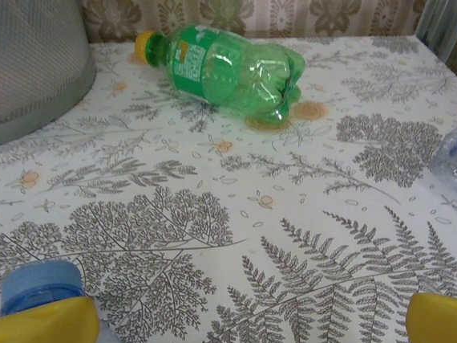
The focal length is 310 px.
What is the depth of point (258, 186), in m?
0.225
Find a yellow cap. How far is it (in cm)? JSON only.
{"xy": [143, 40], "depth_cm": 28.6}
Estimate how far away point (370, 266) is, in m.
0.184
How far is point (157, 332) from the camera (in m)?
0.158
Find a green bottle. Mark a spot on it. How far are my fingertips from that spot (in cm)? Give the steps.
Where the fingertips would meet: at (252, 312), depth: about 9.3 cm
Green bottle: at (230, 72), depth: about 24.9 cm
Ahead = object depth - fingertip depth = 24.9 - 9.3 = 15.6 cm
Right of the fingertips: about -1.6 cm
Down from the fingertips: about -13.1 cm
Total distance = sqrt(ahead^2 + right^2 + down^2) = sqrt(15.6^2 + (-1.6)^2 + (-13.1)^2) = 20.4 cm
